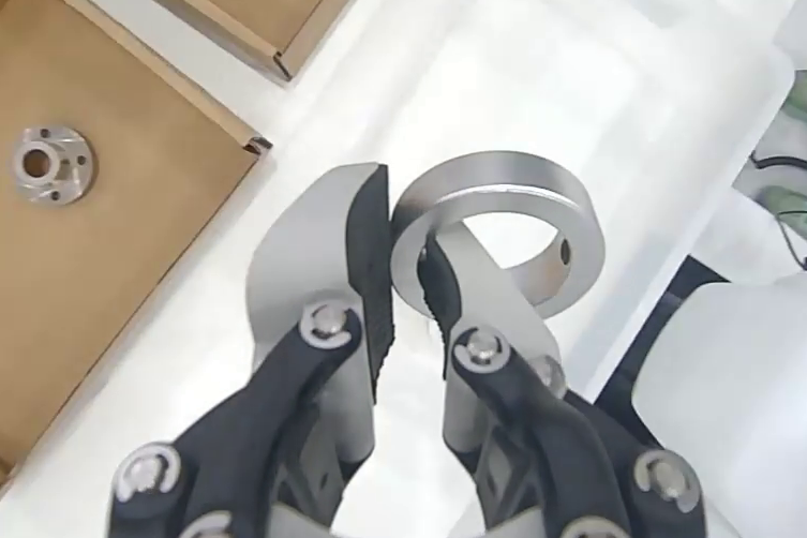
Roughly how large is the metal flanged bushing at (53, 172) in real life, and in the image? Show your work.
True span ≈ 5.4 cm
Opposite edges: (53, 124), (53, 205)
Span in pixels = 205 − 124 = 81 px
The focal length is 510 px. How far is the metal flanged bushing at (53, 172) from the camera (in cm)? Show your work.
Distance = focal length × true span / span in pixels = 510 × 5.4 / 81 = 34.0 cm
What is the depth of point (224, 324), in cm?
36.2
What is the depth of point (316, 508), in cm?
8.4
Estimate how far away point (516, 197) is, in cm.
11.6
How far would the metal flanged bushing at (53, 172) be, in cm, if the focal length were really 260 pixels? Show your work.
Distance = focal length × true span / span in pixels = 260 × 5.4 / 81 = 17.3 cm
